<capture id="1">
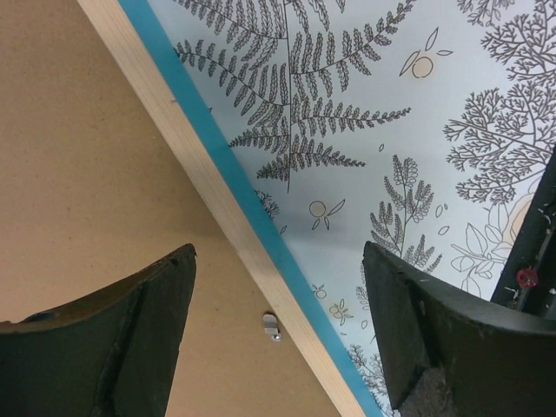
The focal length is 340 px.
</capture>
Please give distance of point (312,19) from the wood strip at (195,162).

7.5 centimetres

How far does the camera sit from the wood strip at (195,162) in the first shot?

15.1 centimetres

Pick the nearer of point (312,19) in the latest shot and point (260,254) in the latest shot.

point (312,19) in the latest shot

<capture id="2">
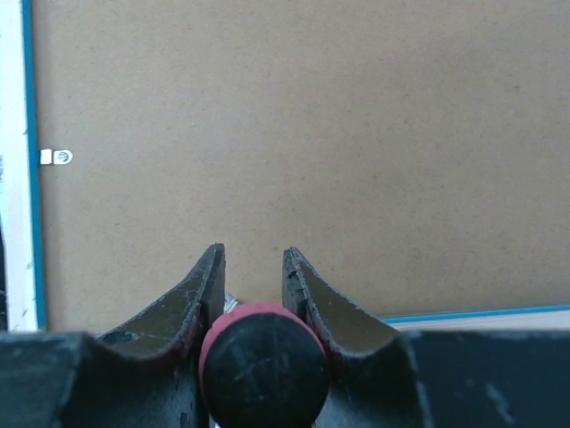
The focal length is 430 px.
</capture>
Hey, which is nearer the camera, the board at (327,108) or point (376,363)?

point (376,363)

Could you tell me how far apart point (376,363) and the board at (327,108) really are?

19.8 centimetres

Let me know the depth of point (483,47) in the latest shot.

22.1 centimetres

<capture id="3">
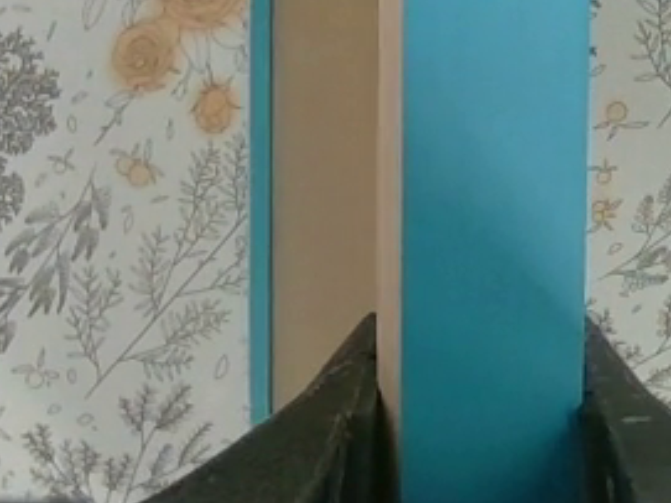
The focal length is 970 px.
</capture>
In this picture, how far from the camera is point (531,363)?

9.3 centimetres

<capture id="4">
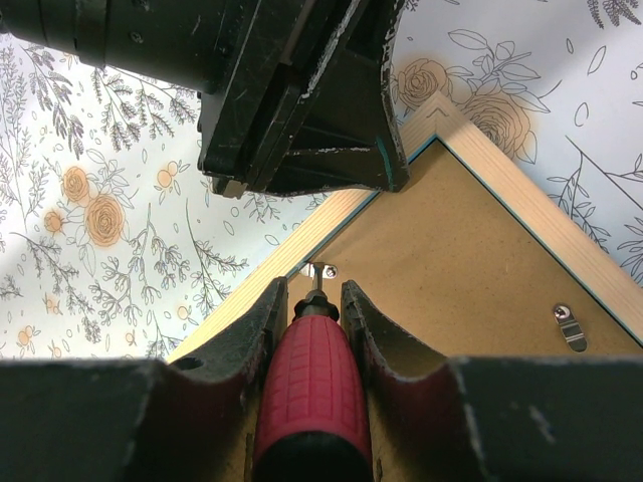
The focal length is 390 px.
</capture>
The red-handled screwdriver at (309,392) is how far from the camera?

8.1 centimetres

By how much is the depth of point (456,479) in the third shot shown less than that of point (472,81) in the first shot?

2.9 centimetres

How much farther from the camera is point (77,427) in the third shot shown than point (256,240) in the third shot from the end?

24.7 centimetres

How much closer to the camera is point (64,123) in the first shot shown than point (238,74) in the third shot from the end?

5.5 centimetres

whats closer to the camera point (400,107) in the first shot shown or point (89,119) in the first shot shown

point (400,107) in the first shot shown

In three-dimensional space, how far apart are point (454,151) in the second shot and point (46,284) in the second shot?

22.3 centimetres

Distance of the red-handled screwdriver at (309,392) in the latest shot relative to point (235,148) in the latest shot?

8.0 centimetres

